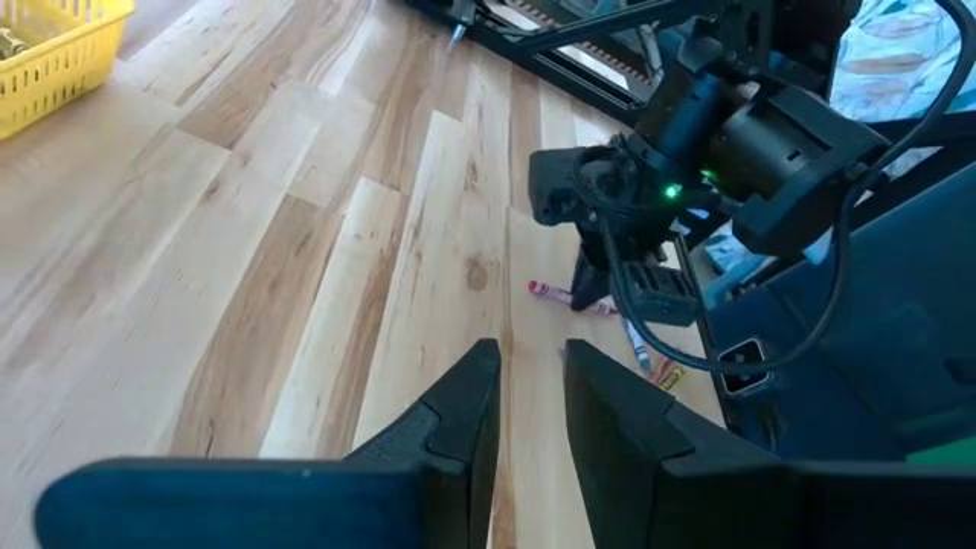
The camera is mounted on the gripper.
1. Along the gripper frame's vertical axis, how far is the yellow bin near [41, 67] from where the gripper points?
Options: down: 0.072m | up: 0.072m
up: 0.072m
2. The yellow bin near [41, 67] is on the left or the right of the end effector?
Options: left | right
left
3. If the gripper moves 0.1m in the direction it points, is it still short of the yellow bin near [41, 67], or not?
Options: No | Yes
Yes
